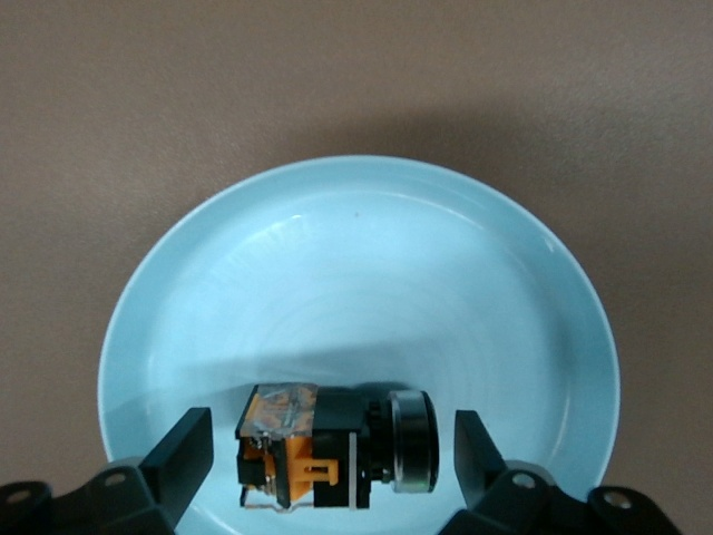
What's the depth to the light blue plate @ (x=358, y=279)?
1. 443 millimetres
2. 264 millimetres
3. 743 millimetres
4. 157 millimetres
4
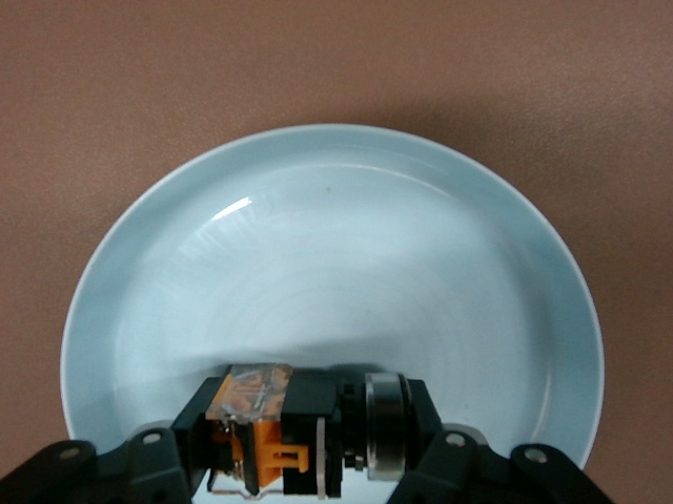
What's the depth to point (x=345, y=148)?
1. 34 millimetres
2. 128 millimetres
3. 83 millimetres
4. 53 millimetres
2
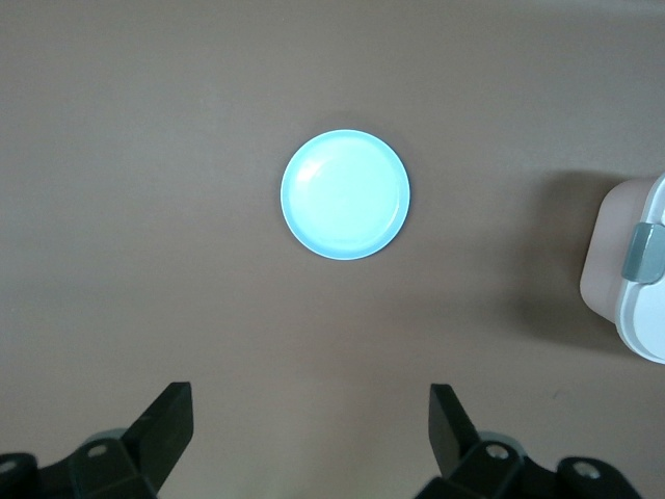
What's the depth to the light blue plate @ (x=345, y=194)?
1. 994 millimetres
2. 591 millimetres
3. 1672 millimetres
2
